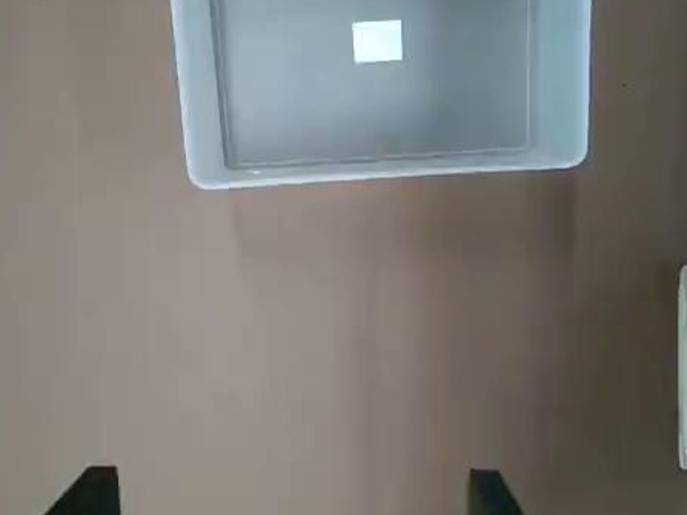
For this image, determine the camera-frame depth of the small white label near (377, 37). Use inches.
21.8 in
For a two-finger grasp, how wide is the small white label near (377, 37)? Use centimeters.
4.4 cm
